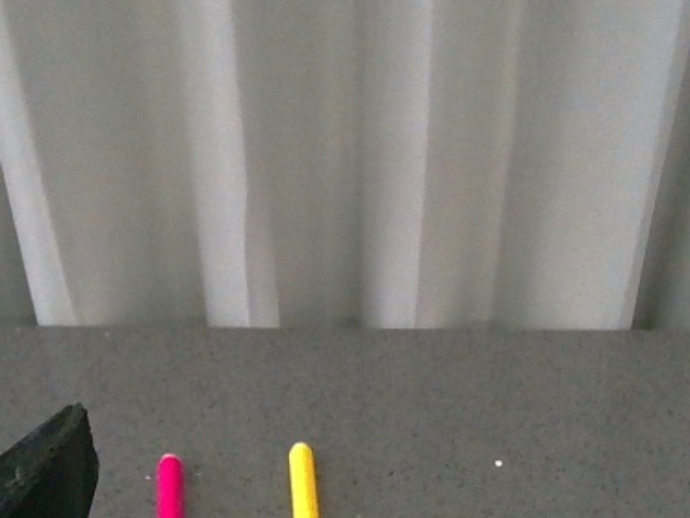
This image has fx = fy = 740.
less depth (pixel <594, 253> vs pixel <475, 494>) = pixel <475, 494>
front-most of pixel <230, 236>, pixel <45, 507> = pixel <45, 507>
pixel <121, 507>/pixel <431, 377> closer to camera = pixel <121, 507>
